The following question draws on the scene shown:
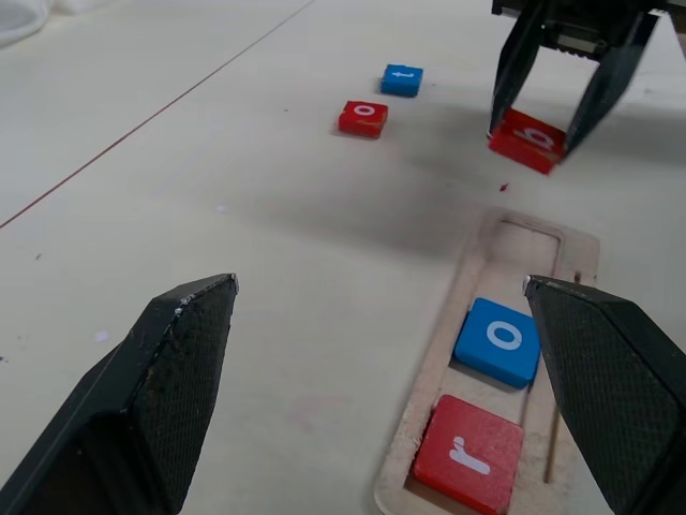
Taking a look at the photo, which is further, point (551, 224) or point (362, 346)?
point (551, 224)

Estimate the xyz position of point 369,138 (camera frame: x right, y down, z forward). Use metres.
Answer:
(0.018, -0.081, 0.278)

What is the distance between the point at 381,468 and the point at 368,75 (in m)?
0.300

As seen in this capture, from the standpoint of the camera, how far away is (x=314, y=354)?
16.6 centimetres

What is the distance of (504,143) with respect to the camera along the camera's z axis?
7.20 inches

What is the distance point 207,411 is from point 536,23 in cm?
21.5

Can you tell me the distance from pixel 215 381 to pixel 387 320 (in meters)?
0.102

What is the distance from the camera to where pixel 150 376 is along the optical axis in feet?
0.203

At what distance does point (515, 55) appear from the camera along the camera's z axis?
0.192 meters

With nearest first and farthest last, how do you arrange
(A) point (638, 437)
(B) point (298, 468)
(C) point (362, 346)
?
(A) point (638, 437), (B) point (298, 468), (C) point (362, 346)

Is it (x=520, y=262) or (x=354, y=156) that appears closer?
(x=520, y=262)

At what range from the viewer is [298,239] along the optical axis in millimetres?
210

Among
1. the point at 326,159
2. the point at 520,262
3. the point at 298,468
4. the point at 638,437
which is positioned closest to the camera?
the point at 638,437

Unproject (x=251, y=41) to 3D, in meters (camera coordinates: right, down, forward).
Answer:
(-0.083, -0.204, 0.385)

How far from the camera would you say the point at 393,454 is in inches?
5.56

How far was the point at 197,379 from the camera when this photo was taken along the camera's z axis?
0.254 ft

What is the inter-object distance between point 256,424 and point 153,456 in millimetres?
88

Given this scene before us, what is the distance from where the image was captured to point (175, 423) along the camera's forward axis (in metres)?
0.068

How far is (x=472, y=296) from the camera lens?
18.8cm

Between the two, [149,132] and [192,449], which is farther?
[149,132]

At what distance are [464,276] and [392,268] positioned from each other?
3.3cm

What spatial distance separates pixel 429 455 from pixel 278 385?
5.8cm

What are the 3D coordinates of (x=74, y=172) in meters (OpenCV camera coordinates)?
(-0.155, -0.053, 0.242)
